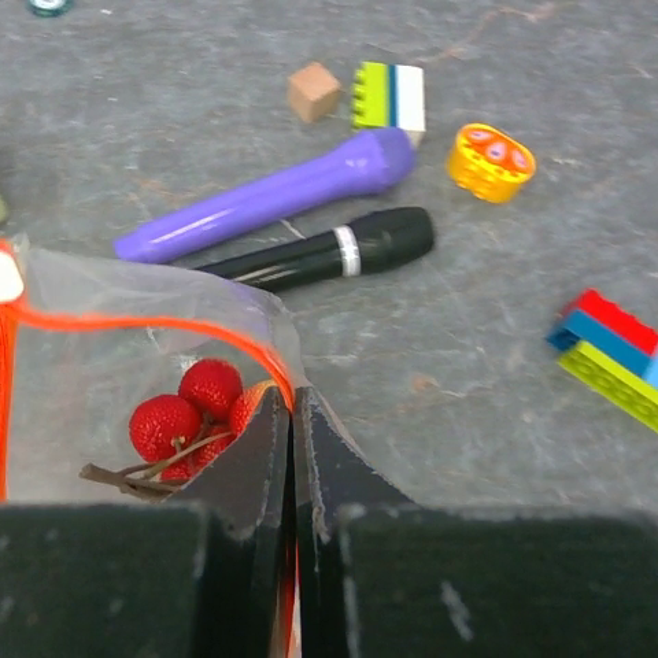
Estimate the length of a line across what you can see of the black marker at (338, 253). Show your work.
Physical size: about 13.8 cm
Edges: (245, 283), (431, 225)
Size in pixels = sqrt((431 - 245)^2 + (283 - 225)^2) = 195 px
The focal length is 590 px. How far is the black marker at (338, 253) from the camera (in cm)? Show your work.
Depth = focal length * physical size / size in pixels = 590 * 13.8 / 195 = 41.8 cm
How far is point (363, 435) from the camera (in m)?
0.407
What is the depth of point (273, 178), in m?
0.433
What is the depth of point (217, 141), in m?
0.479
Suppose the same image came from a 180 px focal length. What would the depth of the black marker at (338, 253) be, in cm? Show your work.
Depth = focal length * physical size / size in pixels = 180 * 13.8 / 195 = 12.7 cm
